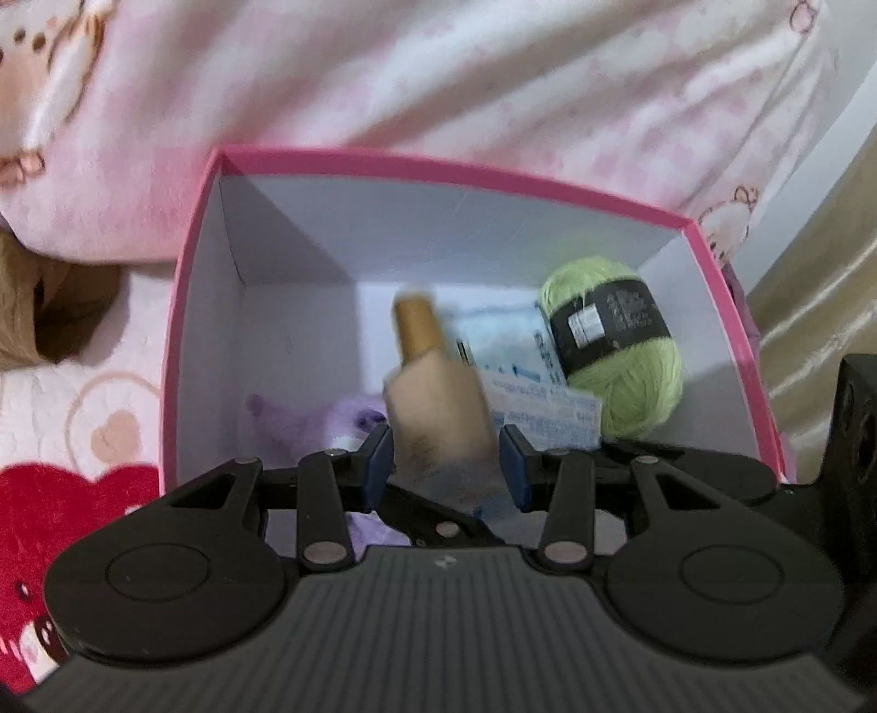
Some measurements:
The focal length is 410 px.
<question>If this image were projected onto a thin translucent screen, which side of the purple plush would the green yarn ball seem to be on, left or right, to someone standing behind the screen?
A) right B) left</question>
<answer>B)</answer>
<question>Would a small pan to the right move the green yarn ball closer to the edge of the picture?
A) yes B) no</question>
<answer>B)</answer>
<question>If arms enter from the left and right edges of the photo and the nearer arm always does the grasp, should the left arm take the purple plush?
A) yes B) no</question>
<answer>A)</answer>
